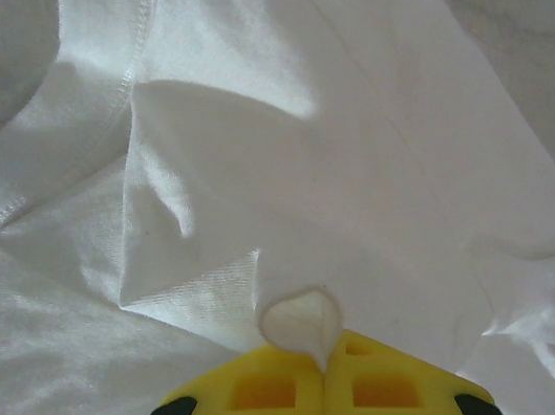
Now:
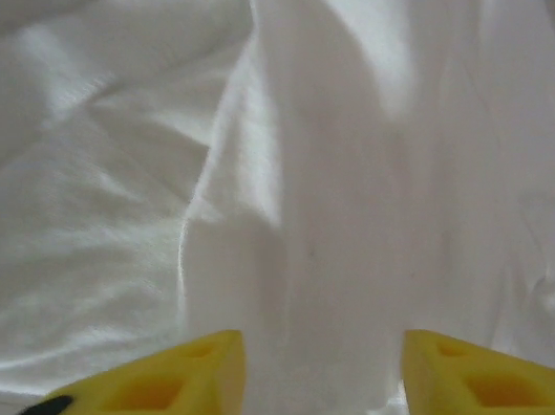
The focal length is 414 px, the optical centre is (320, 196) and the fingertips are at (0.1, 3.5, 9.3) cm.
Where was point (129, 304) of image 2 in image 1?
[63, 401]
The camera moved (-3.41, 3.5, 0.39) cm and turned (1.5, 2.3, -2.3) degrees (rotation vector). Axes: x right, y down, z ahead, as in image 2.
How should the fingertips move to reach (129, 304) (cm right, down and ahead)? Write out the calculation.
Same point in image 1: (63, 401)
Lens distortion: small
Corrected for the turn = (63, 401) rotated by (-1.5, -2.3, 2.3) degrees = (27, 409)
Parallax in y = 409 - 304 = 105 px
Pixels from centre = 409 - 196 = 213 px
Depth = (focal length * move down - pixels from centre * move ahead) / parallax = (414 * 3.5 - 213 * 0.39) / 105 = (1449 - 83.07) / 105 = 1365.93 / 105 = 13.0 cm
Right of the camera = (x - centre x) * depth / focal length = (129 - 320) * 13.0 / 414 = -6.0 cm
Down from the camera = (y - centre y) * depth / focal length = (304 - 196) * 13.0 / 414 = 3.4 cm
Offset = (right, down, depth) - fingertips = (-6.0, 3.4, 13.0) - (0.1, 3.5, 9.3) = (-6.1, -0.1, 3.7) cm
Is that point where the fingertips would close? no
